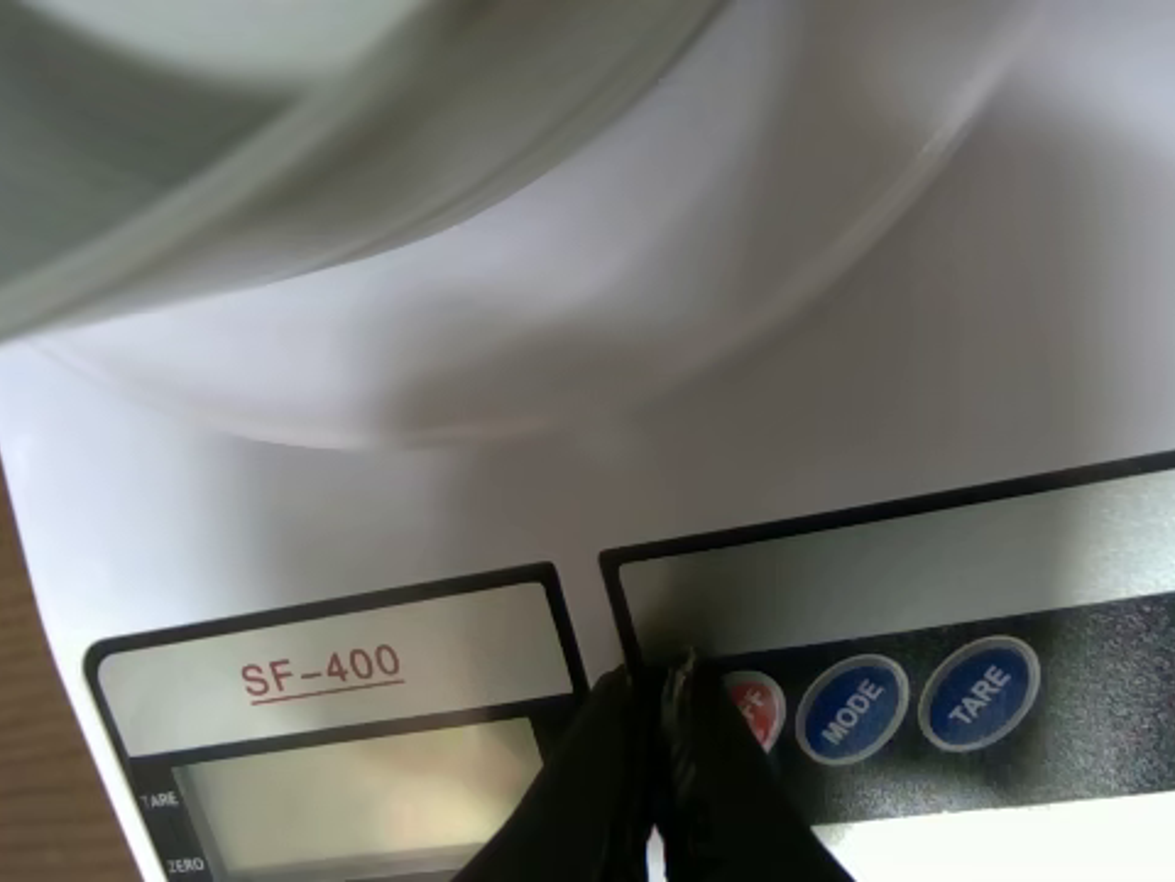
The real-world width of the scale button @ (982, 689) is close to 1.5 cm.
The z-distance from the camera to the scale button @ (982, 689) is 8.9 cm.
